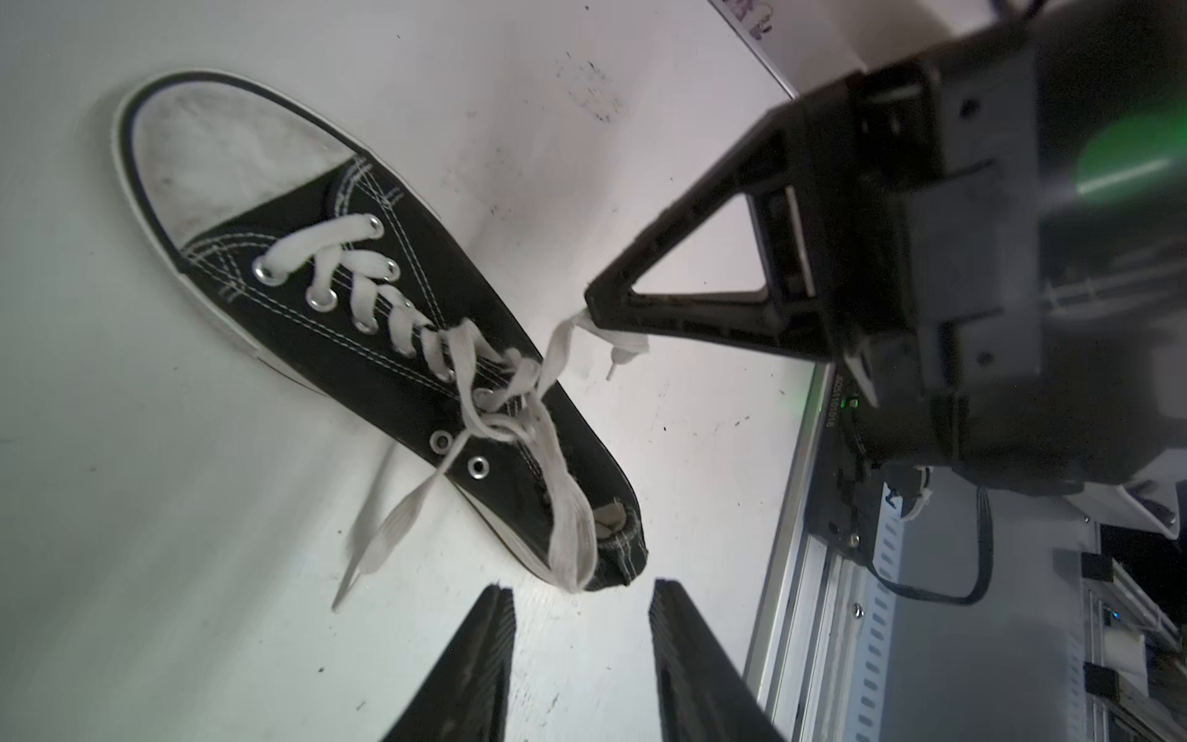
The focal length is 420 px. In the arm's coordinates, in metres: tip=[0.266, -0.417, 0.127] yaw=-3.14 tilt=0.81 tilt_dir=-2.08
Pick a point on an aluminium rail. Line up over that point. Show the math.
Aluminium rail: at (795, 489)
Spot straight below the gripper: (475, 530)
Offset right in the image ≈ 0.230 m
Offset up in the image ≈ 0.011 m
Image right, in the arm's axes = (cos(yaw), sin(yaw)) = (cos(-3.14), sin(-3.14)) = (-1.000, -0.002)
Image up, in the arm's axes = (-sin(yaw), cos(yaw)) = (0.002, -1.000)
Move = offset right · image right + offset up · image up = 0.230 · (-1.000, -0.002) + 0.011 · (0.002, -1.000) = (-0.230, -0.011) m
Goal = tip + move = (0.266, -0.417) + (-0.230, -0.011) = (0.036, -0.428) m
Length of the move = √((-0.230)² + (-0.011)²) = 0.230 m
Lined up to begin with (within 0.02 m)? 0.230 ≥ 0.02, so no
